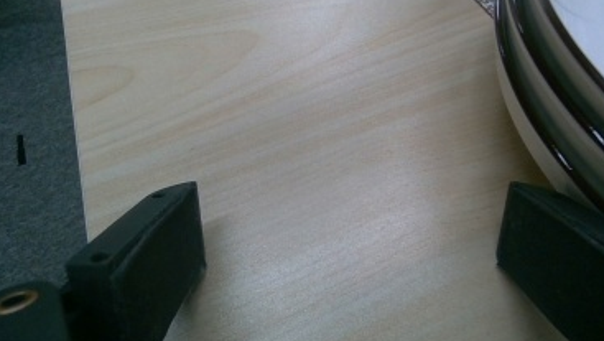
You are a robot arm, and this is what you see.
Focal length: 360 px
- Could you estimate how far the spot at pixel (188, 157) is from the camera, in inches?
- 4.6in.
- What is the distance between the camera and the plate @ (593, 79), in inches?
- 2.6in.
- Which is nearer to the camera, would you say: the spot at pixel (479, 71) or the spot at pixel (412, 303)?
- The spot at pixel (412, 303).
